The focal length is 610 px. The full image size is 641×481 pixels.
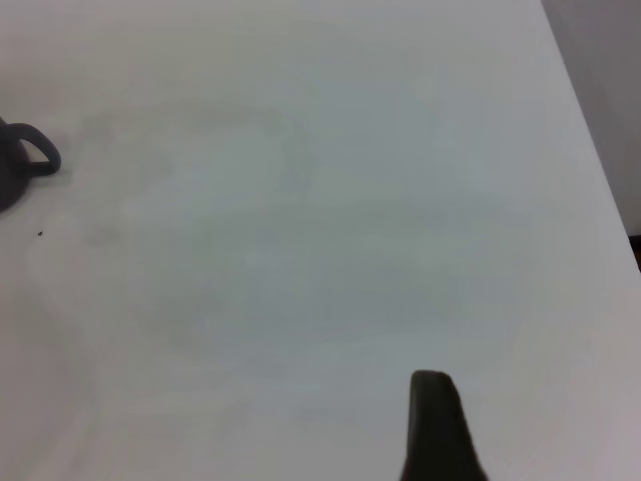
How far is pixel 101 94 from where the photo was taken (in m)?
0.627

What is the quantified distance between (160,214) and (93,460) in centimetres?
21.4

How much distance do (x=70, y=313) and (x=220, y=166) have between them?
0.188 meters

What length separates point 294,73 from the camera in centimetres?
63.9

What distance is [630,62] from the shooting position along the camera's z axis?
2.626ft

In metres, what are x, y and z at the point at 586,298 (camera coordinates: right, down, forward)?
(0.226, 0.044, 0.512)

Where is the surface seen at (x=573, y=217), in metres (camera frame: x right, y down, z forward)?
(0.231, -0.025, 0.550)

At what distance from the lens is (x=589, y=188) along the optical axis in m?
0.565

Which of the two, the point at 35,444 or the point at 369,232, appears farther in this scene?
the point at 369,232

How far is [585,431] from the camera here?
45.9 cm

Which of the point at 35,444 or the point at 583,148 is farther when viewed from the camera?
the point at 583,148

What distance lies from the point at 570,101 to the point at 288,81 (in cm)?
28.5

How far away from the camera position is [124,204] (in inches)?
22.12

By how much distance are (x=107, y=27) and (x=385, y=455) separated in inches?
20.89

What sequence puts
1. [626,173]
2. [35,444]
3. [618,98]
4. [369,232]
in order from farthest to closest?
[626,173] > [618,98] > [369,232] > [35,444]

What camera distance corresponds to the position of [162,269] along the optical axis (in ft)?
1.735

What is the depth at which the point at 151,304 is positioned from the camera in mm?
513

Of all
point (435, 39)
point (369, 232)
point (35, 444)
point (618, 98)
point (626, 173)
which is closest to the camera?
point (35, 444)

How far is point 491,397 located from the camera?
1.548ft

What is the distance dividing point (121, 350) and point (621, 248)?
432 mm

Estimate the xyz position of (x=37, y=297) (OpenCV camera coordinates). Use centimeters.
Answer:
(-23.4, 4.3, 51.8)

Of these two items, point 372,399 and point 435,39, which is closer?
point 372,399

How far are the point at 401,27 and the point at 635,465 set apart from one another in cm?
47.8
